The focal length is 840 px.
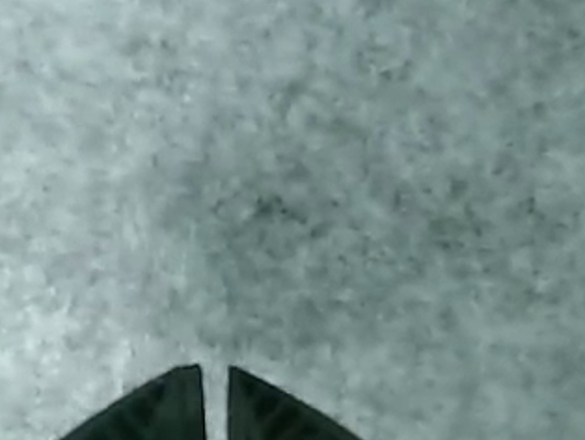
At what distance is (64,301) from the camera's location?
13.0 centimetres

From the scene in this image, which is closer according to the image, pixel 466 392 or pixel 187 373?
pixel 187 373

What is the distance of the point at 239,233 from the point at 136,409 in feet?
0.109

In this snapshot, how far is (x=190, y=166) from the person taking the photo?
0.128 m

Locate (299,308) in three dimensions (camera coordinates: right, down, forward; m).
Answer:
(0.001, 0.014, 0.135)

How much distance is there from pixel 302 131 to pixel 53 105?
3.7 cm

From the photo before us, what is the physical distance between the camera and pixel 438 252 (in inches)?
5.31

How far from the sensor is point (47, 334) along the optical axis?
5.16 inches

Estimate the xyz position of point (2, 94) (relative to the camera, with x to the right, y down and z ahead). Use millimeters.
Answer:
(-43, -18, 123)

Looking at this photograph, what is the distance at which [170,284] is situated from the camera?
131mm

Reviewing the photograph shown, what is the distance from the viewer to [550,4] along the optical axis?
0.129 meters

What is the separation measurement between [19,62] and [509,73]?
0.239ft

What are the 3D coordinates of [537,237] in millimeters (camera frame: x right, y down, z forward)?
(39, 3, 136)

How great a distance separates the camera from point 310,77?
0.416 feet

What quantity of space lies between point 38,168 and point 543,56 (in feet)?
0.256

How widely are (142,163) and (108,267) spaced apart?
0.017 m

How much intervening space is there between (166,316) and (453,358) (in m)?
0.048

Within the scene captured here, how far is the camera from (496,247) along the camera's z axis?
5.35 inches

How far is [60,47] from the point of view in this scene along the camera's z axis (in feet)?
0.400
